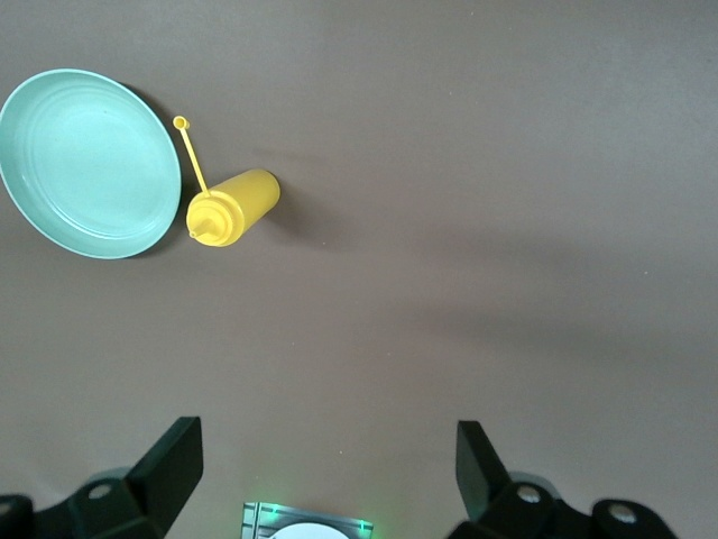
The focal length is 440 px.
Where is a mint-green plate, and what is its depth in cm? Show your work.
Pixel: (91, 165)
Opposite edges: (90, 72), (90, 256)
Size in pixels = 256 - 72 = 184 px
Real size ≈ 19.7 cm
Depth = focal length * real size / size in pixels = 440 * 19.7 / 184 = 47.1 cm
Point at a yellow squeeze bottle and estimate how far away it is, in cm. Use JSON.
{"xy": [222, 212], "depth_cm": 34.1}
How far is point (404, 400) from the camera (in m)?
0.565
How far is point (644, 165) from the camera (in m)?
0.451
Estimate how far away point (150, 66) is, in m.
0.445
